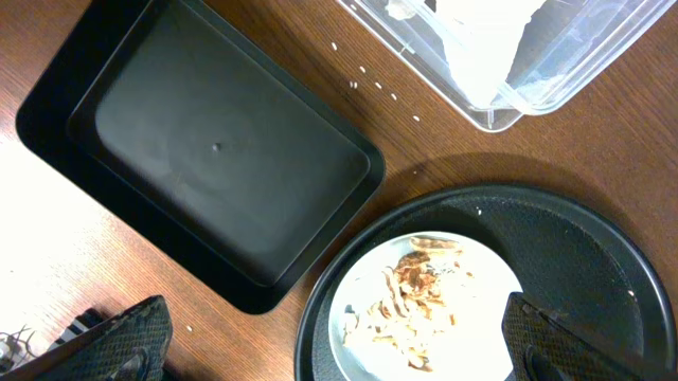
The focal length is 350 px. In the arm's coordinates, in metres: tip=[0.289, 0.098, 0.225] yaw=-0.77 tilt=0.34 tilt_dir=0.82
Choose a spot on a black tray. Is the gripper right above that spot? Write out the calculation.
Black tray: pixel (165, 115)
Spot straight below the gripper: (341, 199)
Error right in the picture ≈ -0.164 m
Error up in the picture ≈ 0.077 m
Picture right, in the arm's axes = (cos(yaw), sin(yaw)) = (cos(-0.77), sin(-0.77)) = (0.718, -0.696)
Picture up, in the arm's axes = (-sin(yaw), cos(yaw)) = (0.696, 0.718)
Move = error right × picture right + error up × picture up = -0.164 × (0.718, -0.696) + 0.077 × (0.696, 0.718) = (-0.064, 0.169) m
New position = tip + move = (0.289, 0.098) + (-0.064, 0.169) = (0.225, 0.267) m
Length of the move = √((-0.064)² + 0.169²) = 0.181 m
Lined up (within 0.02 m)? 0.181 ≥ 0.02, so no
